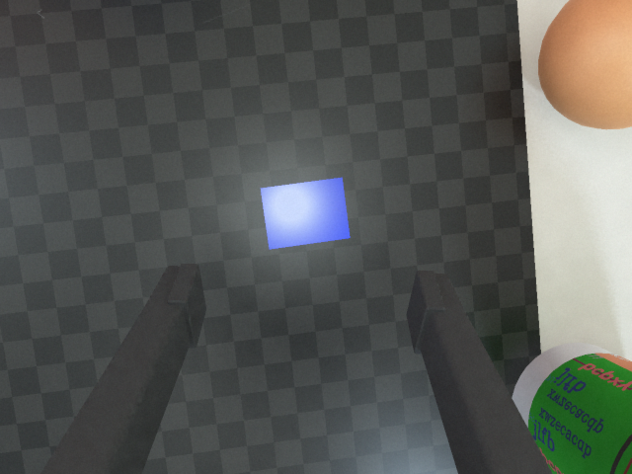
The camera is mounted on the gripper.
For this image, determine the depth of the ball at [590, 63].

0.154 m

How far does the camera sit from the spot at pixel [92, 140]?

0.187 m

What's the depth to the block at [305, 212]?

0.174 m

What's the depth of the spot at pixel [338, 383] in this frame?

0.202 m

How far off is the spot at pixel [366, 117] from whoever took this picture?

0.194 m

